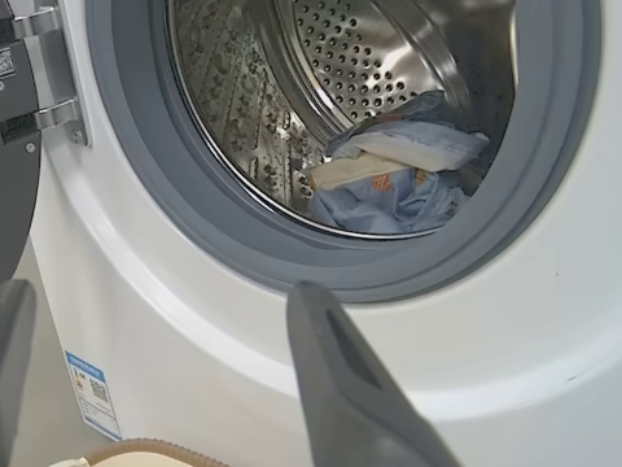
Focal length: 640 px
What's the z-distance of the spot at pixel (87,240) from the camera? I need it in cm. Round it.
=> Roughly 53 centimeters from the viewpoint.
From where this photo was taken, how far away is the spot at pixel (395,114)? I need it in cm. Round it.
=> 65 centimeters.
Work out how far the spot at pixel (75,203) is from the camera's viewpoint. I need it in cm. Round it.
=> About 52 centimeters from the camera.
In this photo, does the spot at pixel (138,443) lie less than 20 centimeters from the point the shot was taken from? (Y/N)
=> N.
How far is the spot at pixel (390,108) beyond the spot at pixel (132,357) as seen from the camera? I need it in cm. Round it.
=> The spot at pixel (390,108) is 11 centimeters farther back.
